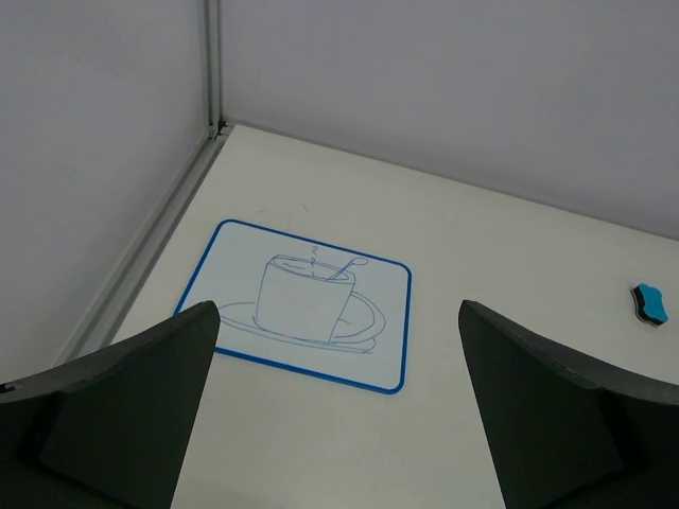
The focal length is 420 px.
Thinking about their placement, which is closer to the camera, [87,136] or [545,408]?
[545,408]

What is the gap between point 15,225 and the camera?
0.38m

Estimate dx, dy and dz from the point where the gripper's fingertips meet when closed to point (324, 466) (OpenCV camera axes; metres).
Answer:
(-0.018, 0.200, 0.290)

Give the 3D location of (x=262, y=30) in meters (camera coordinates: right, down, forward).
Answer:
(-0.131, -0.379, 0.677)

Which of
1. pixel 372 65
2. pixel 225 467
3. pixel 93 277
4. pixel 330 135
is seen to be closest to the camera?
pixel 225 467

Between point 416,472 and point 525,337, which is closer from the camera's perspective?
point 525,337

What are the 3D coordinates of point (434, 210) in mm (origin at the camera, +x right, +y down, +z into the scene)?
(164, -90, 741)

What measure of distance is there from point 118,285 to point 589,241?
0.80m

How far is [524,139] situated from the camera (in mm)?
745

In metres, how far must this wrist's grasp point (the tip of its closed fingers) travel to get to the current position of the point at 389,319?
0.43

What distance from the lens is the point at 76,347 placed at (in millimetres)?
494

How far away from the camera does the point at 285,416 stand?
464 millimetres

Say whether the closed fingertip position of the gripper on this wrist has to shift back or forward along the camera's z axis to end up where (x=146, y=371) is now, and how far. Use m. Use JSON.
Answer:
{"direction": "back", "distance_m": 0.053}

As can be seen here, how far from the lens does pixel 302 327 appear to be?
53.7 centimetres

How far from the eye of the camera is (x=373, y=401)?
494mm

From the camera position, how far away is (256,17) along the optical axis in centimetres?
66.3

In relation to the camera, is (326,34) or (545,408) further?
(326,34)

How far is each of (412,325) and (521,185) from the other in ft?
1.39

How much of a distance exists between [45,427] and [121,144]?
21.22 inches

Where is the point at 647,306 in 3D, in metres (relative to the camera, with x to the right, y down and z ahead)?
(0.499, 0.075, 0.673)

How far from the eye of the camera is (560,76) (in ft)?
2.17

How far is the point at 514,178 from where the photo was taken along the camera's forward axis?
806 millimetres

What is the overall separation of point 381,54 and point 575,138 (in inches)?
14.67

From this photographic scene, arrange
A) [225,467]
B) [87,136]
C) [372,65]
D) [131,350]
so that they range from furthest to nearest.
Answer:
1. [372,65]
2. [87,136]
3. [225,467]
4. [131,350]

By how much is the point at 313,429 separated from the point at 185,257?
0.29 m

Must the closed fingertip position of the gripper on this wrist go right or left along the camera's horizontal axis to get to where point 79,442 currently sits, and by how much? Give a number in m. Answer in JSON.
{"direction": "left", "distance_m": 0.045}

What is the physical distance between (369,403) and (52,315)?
37.4 cm
